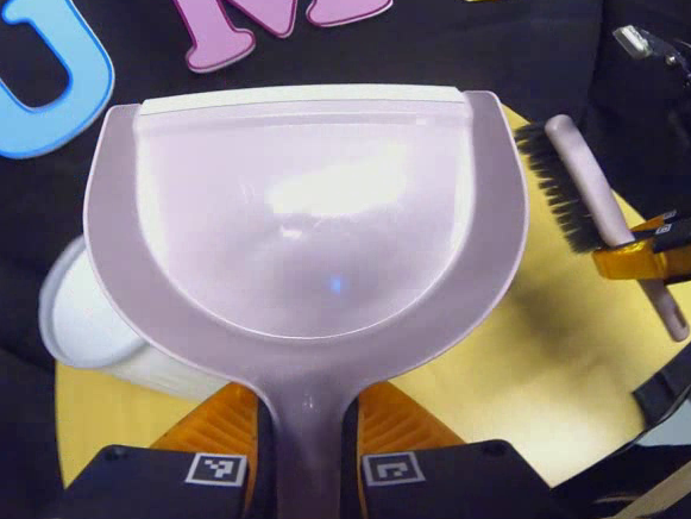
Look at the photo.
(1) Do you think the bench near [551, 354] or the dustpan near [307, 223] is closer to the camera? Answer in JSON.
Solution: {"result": "dustpan"}
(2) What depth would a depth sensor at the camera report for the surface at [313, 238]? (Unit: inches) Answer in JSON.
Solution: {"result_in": 6.2}
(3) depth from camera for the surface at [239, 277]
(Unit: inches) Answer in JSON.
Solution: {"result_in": 6.0}
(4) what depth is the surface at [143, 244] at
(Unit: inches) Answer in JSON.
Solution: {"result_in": 5.5}
